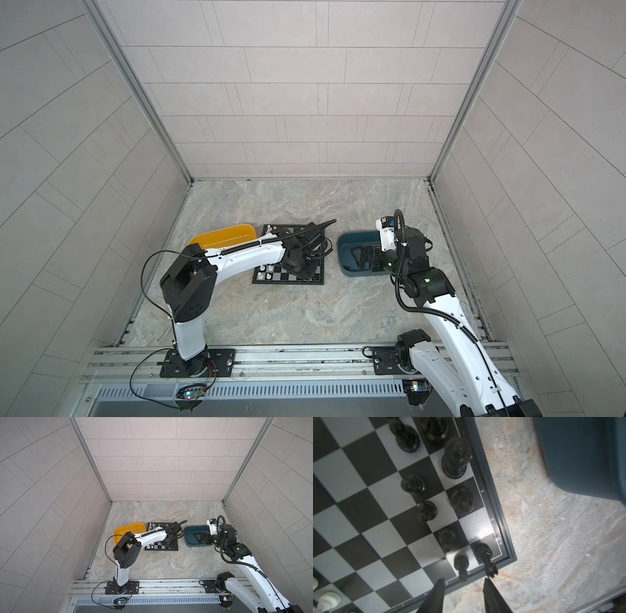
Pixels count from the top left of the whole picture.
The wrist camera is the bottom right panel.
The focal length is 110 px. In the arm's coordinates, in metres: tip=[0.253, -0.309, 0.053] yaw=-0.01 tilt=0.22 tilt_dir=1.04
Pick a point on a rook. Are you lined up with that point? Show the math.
Rook: pixel (484, 552)
Spot straight below the gripper: (461, 573)
Offset right in the image ≈ 0.024 m
Offset up in the image ≈ 0.016 m
Image right, in the arm's axes = (cos(yaw), sin(yaw)) = (cos(-0.01), sin(-0.01)) = (1.000, -0.010)
Image up, in the arm's axes = (-sin(yaw), cos(yaw)) = (0.010, 1.000)
Move = offset right · image right + offset up · image up = 0.024 · (1.000, -0.010) + 0.016 · (0.010, 1.000) = (0.024, 0.016) m
Target = tip + move = (0.253, -0.309) + (0.024, 0.016) = (0.277, -0.293) m
Distance to move = √(0.024² + 0.016²) = 0.029 m
Lined up (within 0.02 m)? 0.029 ≥ 0.02, so no
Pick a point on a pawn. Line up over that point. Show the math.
Pawn: pixel (461, 562)
Spot straight below the gripper: (461, 573)
Offset right in the image ≈ 0.000 m
Offset up in the image ≈ 0.006 m
Image right, in the arm's axes = (cos(yaw), sin(yaw)) = (cos(-0.01), sin(-0.01)) = (1.000, -0.010)
Image up, in the arm's axes = (-sin(yaw), cos(yaw)) = (0.010, 1.000)
Move = offset right · image right + offset up · image up = 0.000 · (1.000, -0.010) + 0.006 · (0.010, 1.000) = (0.000, 0.006) m
Target = tip + move = (0.253, -0.309) + (0.000, 0.006) = (0.253, -0.303) m
Distance to move = √(0.000² + 0.006²) = 0.006 m
Lined up before the move (within 0.02 m)? 0.006 < 0.02, so yes
